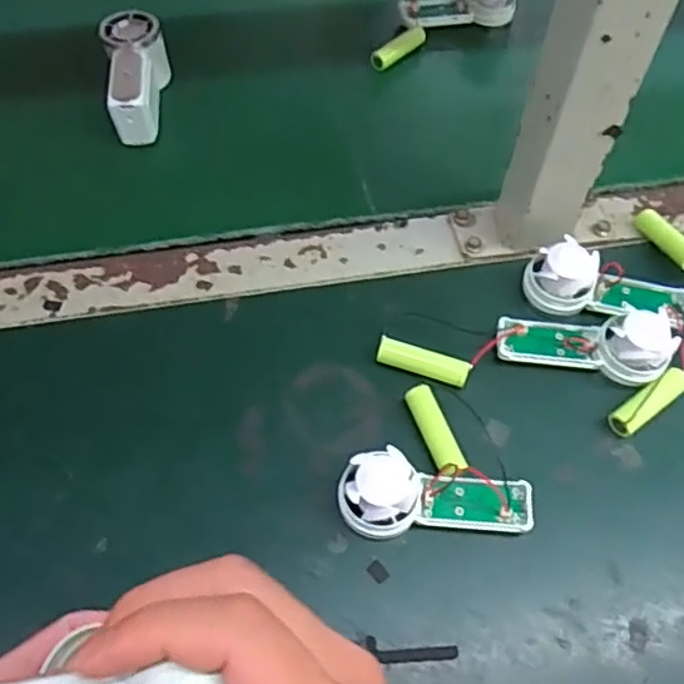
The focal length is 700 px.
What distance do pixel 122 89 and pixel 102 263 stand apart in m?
0.125

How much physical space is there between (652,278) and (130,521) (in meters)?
0.328

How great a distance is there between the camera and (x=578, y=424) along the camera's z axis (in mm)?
382

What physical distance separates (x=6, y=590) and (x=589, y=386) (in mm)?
312

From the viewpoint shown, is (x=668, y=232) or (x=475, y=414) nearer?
(x=475, y=414)

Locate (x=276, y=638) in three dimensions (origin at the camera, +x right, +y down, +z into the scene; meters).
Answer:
(-0.017, 0.079, 0.190)

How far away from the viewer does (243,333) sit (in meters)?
0.401

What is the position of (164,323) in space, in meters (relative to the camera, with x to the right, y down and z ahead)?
(-0.101, -0.011, 0.404)

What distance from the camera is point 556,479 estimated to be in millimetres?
365

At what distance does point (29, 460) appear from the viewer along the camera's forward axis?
1.164 ft

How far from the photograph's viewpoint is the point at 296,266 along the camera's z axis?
0.429 metres

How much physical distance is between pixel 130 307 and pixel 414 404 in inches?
6.81

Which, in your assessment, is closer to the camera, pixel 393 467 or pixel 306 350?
pixel 393 467

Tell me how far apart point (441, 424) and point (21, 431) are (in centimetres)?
21.5

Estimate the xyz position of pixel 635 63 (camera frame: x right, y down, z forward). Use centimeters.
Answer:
(13.8, -13.1, 32.4)

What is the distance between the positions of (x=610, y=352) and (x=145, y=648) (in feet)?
0.952

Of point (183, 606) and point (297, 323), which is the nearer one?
point (183, 606)

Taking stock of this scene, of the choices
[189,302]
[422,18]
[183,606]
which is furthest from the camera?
[422,18]

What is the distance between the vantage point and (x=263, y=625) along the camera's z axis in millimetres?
191

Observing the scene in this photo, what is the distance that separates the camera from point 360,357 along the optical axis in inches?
15.33

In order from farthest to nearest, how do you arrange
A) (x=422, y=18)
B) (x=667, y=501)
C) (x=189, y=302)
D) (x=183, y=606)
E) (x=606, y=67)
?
(x=422, y=18)
(x=189, y=302)
(x=667, y=501)
(x=606, y=67)
(x=183, y=606)

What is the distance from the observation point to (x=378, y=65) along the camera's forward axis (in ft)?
1.741

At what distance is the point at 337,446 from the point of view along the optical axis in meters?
0.370
